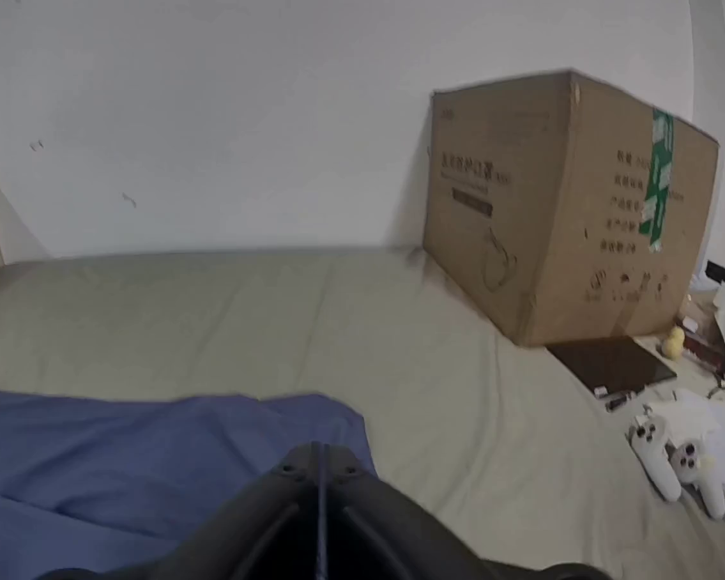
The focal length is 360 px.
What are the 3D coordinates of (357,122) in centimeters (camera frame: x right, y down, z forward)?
(-0.6, -48.1, 98.0)

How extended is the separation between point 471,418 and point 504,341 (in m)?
0.24

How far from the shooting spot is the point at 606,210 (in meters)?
0.54

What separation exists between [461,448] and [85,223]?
3.903 feet

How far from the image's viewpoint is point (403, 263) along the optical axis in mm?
997

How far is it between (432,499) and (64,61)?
1372 millimetres

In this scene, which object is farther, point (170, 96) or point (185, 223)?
point (185, 223)

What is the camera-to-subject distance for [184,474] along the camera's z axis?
31.1 cm

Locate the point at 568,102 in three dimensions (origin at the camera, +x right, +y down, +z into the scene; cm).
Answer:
(32.8, -28.8, 46.5)

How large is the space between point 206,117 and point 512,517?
1.10 m

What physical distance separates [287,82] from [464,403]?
910 millimetres

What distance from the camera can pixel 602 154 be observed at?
0.50m

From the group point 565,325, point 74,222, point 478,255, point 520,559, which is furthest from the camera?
point 74,222

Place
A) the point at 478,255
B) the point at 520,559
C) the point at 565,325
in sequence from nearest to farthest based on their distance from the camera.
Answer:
the point at 520,559 → the point at 565,325 → the point at 478,255

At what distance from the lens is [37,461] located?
27.8cm

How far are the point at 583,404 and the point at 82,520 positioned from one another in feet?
2.19

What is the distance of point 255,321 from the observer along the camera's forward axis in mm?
645

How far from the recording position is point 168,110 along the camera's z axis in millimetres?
850

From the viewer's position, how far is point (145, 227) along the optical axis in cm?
97.0

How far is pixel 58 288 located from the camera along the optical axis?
0.71 meters

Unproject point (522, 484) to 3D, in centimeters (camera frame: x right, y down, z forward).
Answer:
(18.8, 21.9, 35.5)

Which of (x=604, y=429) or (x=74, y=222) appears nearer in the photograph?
(x=604, y=429)

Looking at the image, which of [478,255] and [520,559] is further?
[478,255]
